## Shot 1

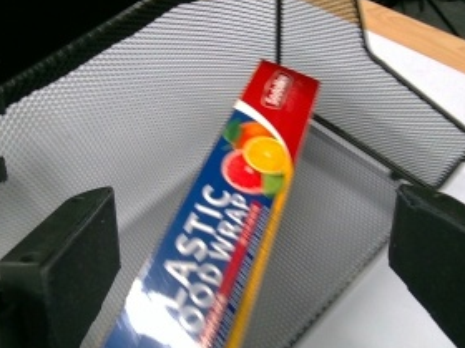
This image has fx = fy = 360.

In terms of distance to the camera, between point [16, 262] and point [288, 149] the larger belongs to point [288, 149].
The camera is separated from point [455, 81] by 363mm.
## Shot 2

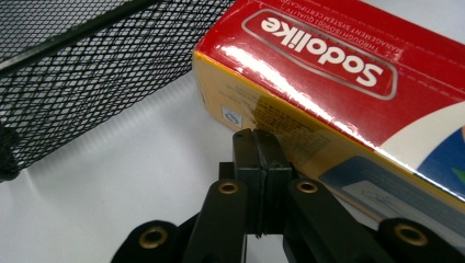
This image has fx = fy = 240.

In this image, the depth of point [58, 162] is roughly 123mm.
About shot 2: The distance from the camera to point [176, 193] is 117mm.
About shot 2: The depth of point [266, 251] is 107mm.
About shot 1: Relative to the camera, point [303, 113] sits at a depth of 254mm.
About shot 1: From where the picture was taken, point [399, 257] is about 94mm away.
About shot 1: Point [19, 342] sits 63mm from the camera.
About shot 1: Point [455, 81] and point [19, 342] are 415mm apart.
